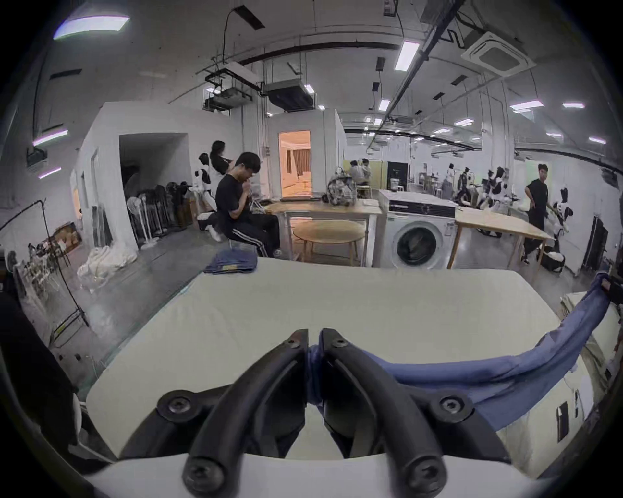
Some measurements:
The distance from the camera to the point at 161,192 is 10.9ft.
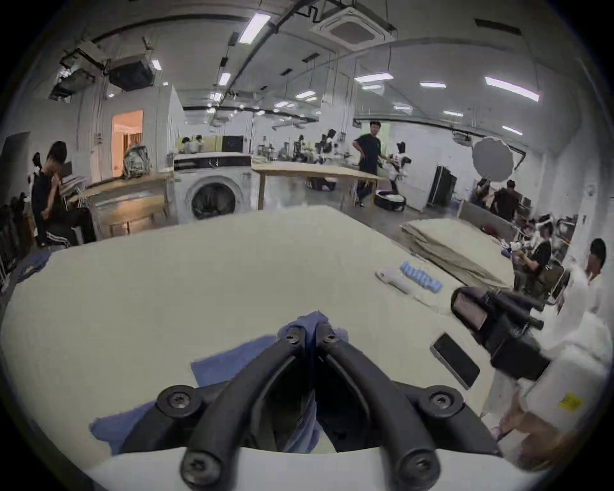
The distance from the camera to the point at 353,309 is 1.4ft.
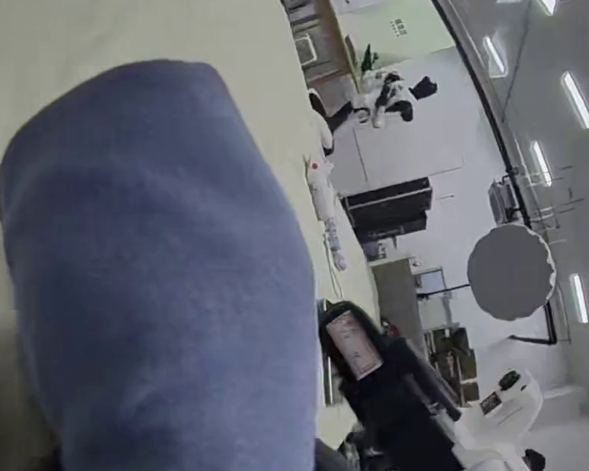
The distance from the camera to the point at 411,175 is 16.5ft.
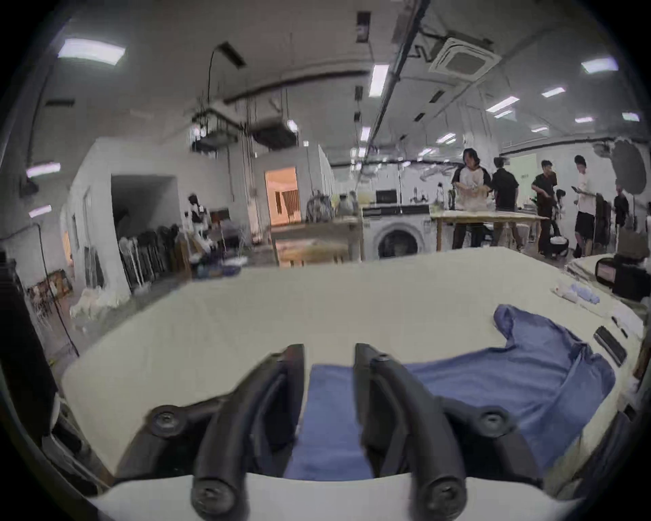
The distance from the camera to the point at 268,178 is 20.9ft.
